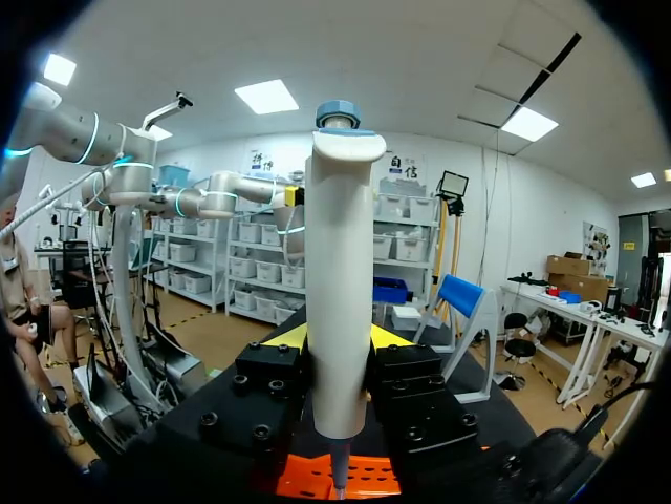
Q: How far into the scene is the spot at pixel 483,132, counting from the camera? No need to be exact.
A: About 2.1m from the camera.
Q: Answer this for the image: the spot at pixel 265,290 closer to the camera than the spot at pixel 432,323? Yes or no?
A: No.
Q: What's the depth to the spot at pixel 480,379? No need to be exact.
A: Estimated at 0.4m.
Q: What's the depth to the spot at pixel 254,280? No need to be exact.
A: It's about 2.4m away.
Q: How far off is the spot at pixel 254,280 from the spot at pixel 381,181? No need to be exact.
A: Around 2.0m, point to point.
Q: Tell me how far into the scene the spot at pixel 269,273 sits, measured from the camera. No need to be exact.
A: The spot at pixel 269,273 sits about 2.4m away.
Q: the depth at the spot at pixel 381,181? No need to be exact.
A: That's 2.7m.
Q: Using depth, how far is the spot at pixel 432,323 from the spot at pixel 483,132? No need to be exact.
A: Estimated: 2.6m.
